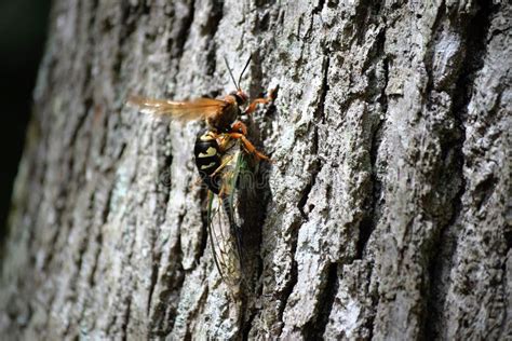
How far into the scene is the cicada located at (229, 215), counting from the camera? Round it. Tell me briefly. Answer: Close to 27 centimetres.
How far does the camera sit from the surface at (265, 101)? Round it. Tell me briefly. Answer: Close to 27 centimetres.
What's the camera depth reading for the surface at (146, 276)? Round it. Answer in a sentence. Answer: It's 28 centimetres away.
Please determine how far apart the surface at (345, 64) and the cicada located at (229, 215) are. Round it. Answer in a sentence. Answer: They're about 6 centimetres apart.
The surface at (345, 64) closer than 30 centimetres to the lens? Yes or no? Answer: Yes
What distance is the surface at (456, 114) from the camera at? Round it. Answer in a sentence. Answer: It's roughly 23 centimetres from the lens.
